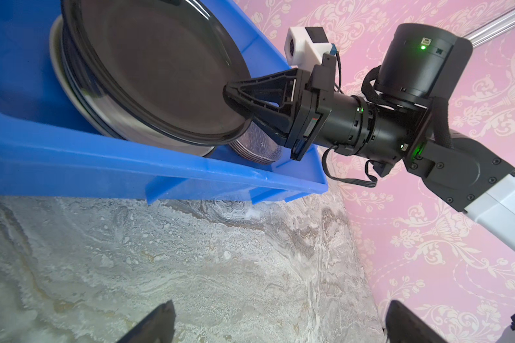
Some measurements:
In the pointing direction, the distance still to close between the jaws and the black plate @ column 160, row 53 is 157 millimeters.
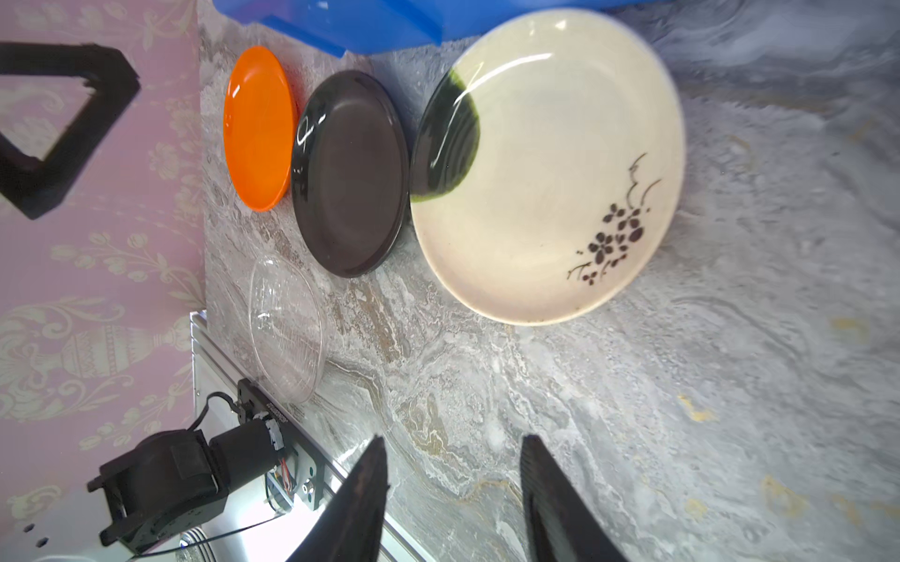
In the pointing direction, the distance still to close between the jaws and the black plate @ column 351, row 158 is 211 millimeters.
